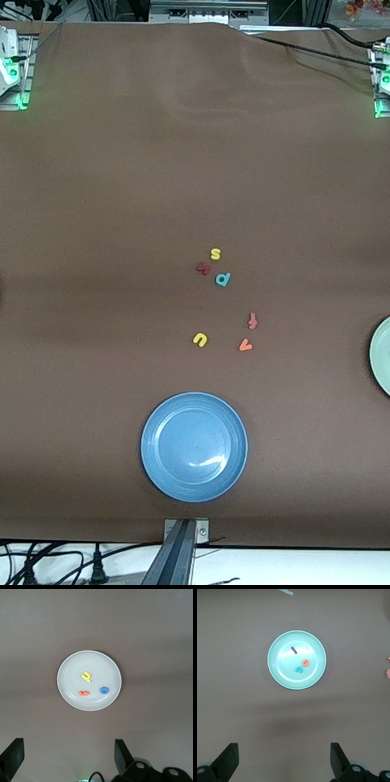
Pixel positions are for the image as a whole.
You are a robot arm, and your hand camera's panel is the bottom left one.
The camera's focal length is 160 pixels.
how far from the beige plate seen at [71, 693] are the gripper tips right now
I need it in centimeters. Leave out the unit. 36.2
